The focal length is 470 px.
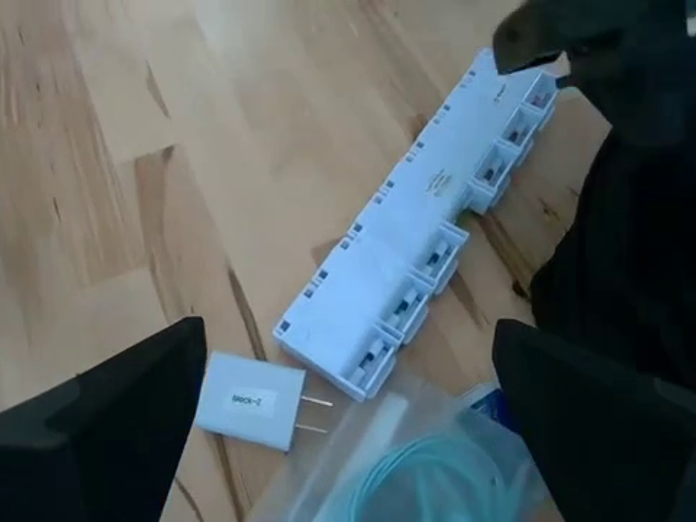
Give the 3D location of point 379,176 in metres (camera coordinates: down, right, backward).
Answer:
(-0.052, 0.018, -0.289)

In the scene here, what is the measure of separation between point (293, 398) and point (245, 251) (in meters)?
0.090

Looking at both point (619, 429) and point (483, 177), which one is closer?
point (619, 429)

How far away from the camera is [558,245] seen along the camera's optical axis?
0.870ft

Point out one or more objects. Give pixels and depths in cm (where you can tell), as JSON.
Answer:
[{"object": "white pill organiser", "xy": [428, 247], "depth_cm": 24.4}, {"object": "teal cable", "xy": [428, 464]}, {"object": "white plug adapter", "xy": [257, 406], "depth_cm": 21.5}]

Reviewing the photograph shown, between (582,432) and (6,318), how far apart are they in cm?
27.7

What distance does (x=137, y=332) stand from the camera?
0.798 ft

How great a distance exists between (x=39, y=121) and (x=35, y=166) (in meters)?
0.035

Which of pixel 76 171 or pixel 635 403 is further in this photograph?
pixel 76 171

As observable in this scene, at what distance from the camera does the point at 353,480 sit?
217 mm

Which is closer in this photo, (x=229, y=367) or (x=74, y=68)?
(x=229, y=367)

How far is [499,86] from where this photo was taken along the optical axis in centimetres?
28.4

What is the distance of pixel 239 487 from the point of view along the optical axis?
219 mm

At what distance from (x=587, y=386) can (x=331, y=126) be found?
0.250 meters

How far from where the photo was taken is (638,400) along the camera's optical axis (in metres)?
0.071

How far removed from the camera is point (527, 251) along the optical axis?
0.275m

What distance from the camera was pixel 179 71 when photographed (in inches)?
12.22

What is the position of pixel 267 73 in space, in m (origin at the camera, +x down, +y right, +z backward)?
(-0.127, -0.055, -0.314)
